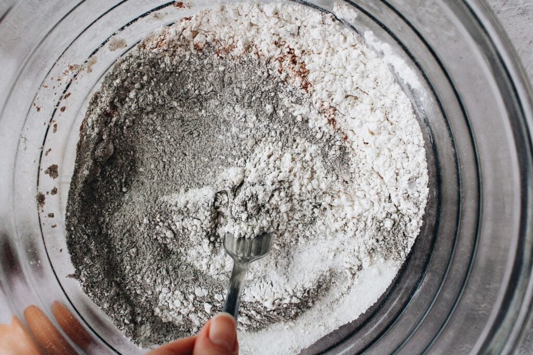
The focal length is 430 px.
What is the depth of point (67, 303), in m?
0.26
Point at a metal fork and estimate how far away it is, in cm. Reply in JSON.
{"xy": [242, 263], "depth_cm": 22.5}
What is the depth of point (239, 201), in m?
0.23
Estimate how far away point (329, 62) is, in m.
0.23
